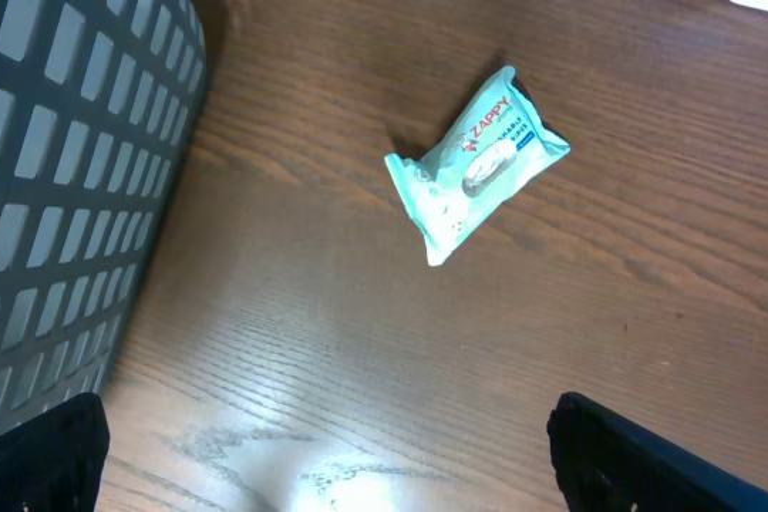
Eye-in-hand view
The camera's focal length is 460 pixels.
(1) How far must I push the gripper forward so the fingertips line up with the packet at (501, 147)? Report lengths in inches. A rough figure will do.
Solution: 9 inches
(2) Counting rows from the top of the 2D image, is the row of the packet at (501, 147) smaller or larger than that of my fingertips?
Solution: smaller
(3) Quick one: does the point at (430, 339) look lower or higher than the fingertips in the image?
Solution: higher
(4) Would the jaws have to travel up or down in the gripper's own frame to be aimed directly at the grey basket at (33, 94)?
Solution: up
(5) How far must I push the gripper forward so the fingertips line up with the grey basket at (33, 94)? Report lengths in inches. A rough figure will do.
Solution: 4 inches
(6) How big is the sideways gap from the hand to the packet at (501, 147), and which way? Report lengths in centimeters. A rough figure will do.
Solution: 11 centimeters to the right
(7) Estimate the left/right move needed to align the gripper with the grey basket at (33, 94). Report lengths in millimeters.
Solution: 100 millimeters to the left
